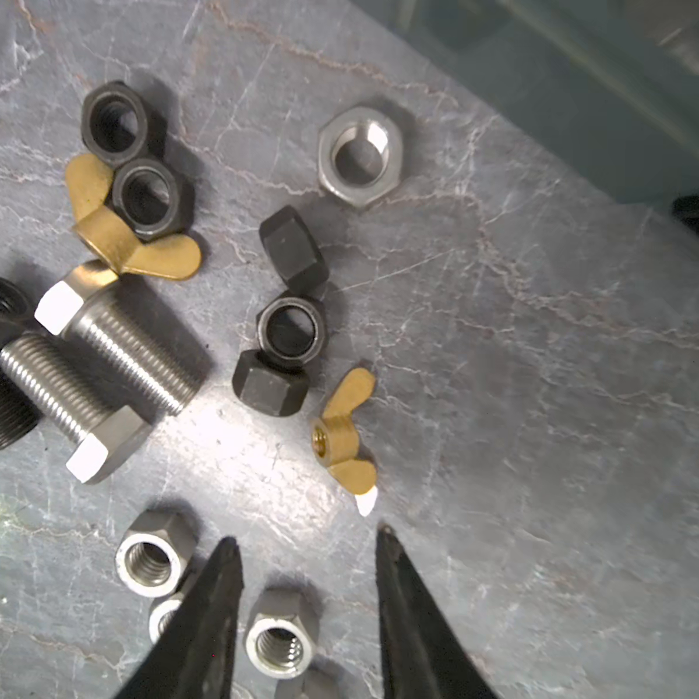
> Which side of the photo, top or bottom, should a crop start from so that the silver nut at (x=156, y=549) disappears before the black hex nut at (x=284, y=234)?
Bottom.
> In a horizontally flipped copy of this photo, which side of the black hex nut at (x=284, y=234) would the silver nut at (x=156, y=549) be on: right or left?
Right.
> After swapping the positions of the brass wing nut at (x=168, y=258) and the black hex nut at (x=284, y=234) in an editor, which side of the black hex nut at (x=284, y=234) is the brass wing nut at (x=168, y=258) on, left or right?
Right.
